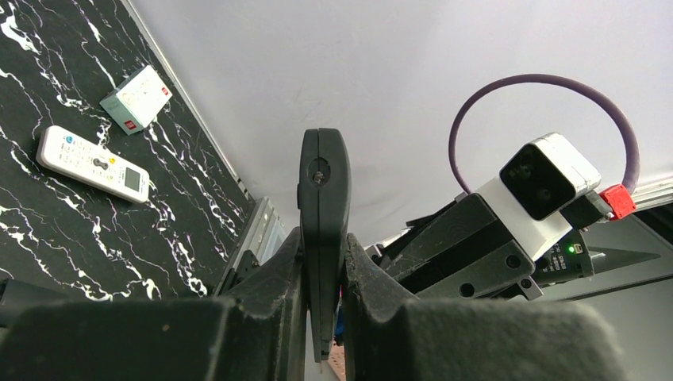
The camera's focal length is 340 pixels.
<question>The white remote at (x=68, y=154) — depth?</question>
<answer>That's 36.8 centimeters.</answer>
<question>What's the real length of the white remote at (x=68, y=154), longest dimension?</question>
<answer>I'd guess 12.8 centimeters.</answer>
